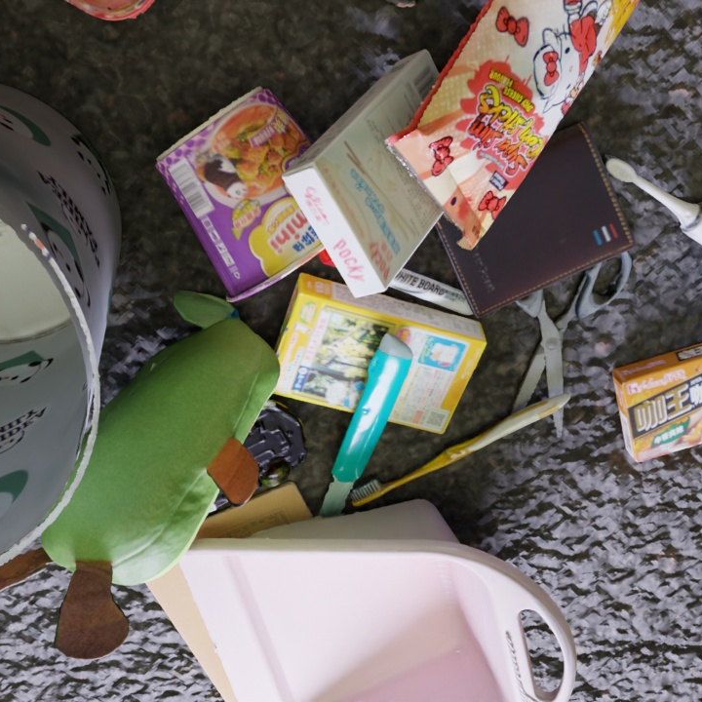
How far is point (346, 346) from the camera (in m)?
0.629
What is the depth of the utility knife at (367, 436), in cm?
65.8
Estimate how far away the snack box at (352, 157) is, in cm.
54.1
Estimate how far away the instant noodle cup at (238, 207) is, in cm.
55.8
